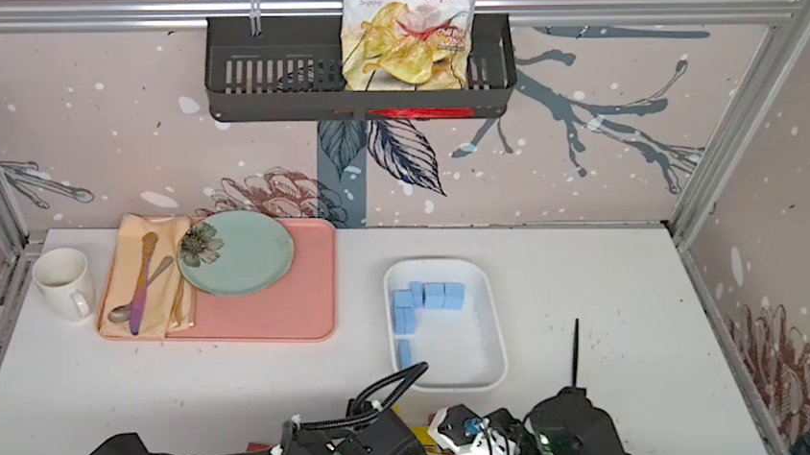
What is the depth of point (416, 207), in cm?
123.6
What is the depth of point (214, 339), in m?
1.08
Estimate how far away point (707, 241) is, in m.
1.22
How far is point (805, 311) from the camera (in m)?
0.97
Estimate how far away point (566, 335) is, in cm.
108.6
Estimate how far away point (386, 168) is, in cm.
118.4
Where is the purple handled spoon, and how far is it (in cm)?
(136, 312), 110.6 cm
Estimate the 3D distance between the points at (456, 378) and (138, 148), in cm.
62.5
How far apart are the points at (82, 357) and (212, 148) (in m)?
0.39
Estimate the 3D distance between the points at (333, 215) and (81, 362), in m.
0.49
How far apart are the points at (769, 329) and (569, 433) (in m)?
0.65
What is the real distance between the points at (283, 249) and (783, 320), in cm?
76.1
